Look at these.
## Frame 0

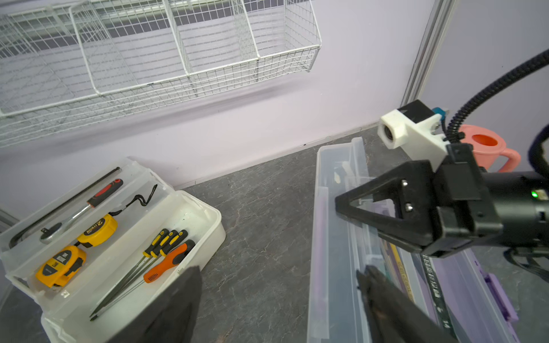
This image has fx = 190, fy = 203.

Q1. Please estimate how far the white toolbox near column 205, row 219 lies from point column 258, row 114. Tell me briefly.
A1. Approximately 11.7 inches.

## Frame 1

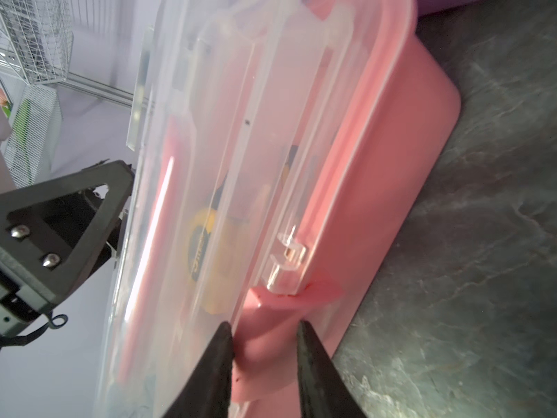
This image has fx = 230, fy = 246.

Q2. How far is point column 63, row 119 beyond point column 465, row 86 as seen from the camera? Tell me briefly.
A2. About 19.3 inches.

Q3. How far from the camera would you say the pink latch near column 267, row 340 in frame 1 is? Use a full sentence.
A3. The camera is 3.4 inches from the pink latch near column 267, row 340 in frame 1.

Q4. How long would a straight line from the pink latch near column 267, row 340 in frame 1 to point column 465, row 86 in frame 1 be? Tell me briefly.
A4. It's about 5.5 inches.

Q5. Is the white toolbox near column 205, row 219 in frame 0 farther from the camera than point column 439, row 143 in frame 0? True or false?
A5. True

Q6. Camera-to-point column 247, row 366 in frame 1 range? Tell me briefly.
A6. I'd say 3.4 inches.

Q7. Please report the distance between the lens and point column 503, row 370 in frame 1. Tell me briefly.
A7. Its depth is about 3.9 inches.

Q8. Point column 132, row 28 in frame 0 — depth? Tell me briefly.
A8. Looks like 13.7 inches.

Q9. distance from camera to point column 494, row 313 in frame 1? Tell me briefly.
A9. It's roughly 4.0 inches from the lens.

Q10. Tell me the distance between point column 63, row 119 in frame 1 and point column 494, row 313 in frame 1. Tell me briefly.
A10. ~35.4 inches

